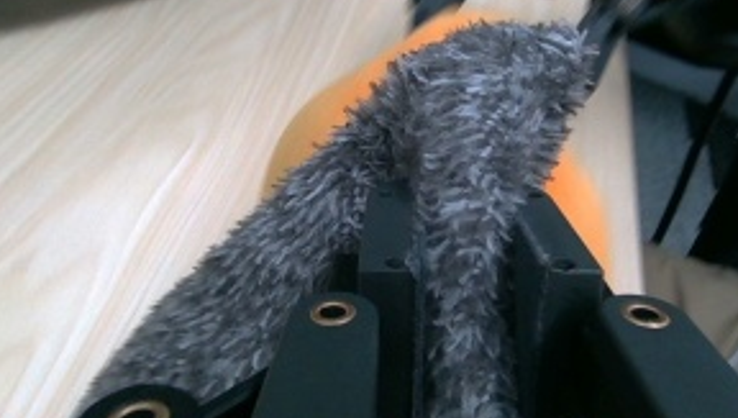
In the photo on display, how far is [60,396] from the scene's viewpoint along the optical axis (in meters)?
0.20

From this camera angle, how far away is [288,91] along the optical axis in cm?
30.9

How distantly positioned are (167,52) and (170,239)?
0.13 meters

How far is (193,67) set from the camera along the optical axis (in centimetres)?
31.0

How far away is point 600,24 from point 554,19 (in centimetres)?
24.8

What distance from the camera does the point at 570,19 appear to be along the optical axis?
39.6 centimetres

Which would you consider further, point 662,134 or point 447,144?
point 662,134

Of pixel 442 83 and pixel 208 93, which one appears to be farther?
pixel 208 93

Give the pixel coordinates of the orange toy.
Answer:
(311, 121)

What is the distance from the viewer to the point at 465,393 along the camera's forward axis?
0.08m

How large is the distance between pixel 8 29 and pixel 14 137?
0.272 ft

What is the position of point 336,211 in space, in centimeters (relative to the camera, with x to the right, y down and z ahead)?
(-0.6, 0.0, 10.3)

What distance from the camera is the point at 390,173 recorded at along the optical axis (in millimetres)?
107

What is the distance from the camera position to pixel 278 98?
0.998ft

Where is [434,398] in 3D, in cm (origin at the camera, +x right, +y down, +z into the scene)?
(1.0, 2.8, 8.2)

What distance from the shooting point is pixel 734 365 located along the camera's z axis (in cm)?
33.6

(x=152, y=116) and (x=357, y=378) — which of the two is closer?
(x=357, y=378)

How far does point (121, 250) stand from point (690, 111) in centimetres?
159.7
